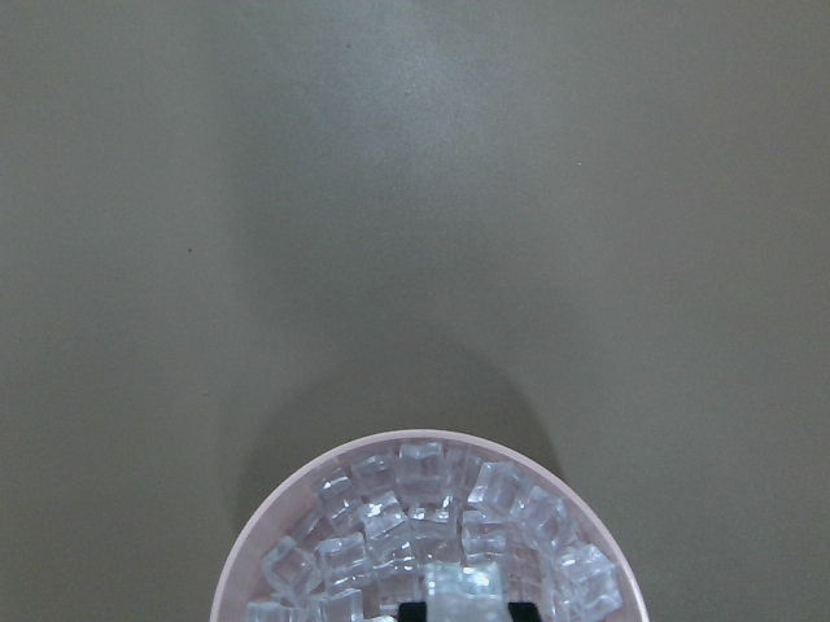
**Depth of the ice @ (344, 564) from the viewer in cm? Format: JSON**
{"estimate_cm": 31.1}

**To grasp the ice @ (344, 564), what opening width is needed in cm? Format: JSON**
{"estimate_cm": 2.4}

